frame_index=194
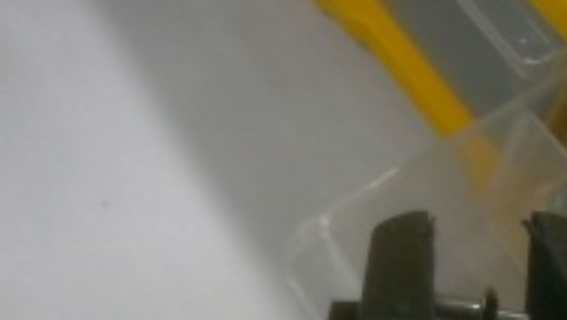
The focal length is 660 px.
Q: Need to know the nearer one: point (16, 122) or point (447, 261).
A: Point (447, 261)
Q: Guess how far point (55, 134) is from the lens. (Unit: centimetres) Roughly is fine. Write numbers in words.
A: Thirty centimetres
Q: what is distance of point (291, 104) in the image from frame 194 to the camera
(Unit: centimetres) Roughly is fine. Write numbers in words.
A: Thirty centimetres
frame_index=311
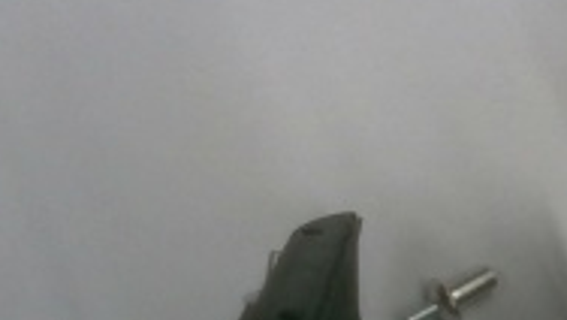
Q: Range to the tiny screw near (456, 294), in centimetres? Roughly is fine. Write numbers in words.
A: Eleven centimetres
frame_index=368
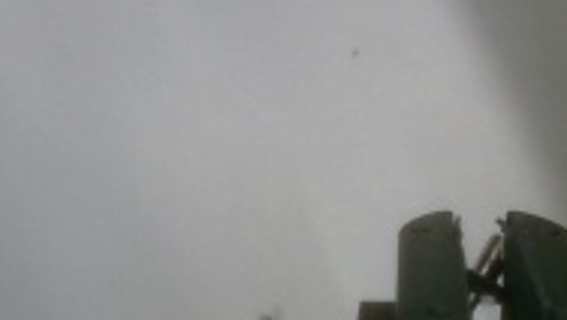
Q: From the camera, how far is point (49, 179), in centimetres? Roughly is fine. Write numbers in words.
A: Twenty centimetres
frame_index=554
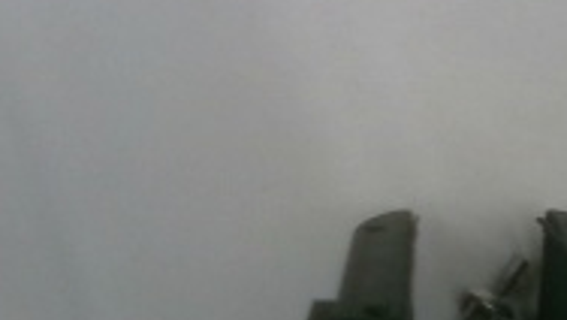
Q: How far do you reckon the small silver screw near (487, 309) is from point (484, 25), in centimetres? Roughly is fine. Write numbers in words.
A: Five centimetres
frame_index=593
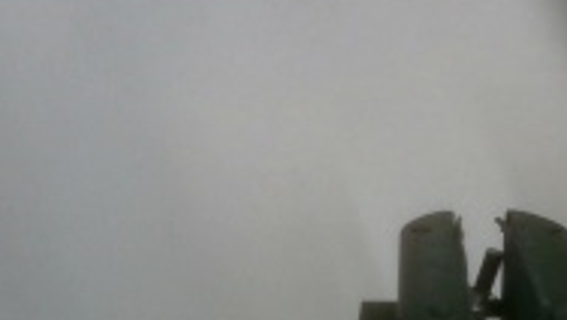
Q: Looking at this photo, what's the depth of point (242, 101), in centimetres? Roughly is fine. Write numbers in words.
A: Eighteen centimetres
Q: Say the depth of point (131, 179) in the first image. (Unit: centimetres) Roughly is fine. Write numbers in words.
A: Twenty-nine centimetres
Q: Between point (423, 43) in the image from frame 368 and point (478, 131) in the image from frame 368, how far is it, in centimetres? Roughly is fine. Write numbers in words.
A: Three centimetres
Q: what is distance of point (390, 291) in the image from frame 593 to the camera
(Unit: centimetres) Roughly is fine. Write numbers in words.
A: Sixteen centimetres
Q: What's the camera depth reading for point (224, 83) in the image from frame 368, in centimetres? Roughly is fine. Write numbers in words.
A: Twenty-one centimetres
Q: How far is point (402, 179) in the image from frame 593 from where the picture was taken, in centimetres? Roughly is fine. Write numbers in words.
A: Seventeen centimetres
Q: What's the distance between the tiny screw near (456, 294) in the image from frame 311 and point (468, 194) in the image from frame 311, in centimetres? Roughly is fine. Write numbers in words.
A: Two centimetres
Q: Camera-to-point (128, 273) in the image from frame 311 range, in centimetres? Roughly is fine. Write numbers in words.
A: Twelve centimetres
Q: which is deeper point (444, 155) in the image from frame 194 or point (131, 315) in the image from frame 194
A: Point (131, 315) in the image from frame 194
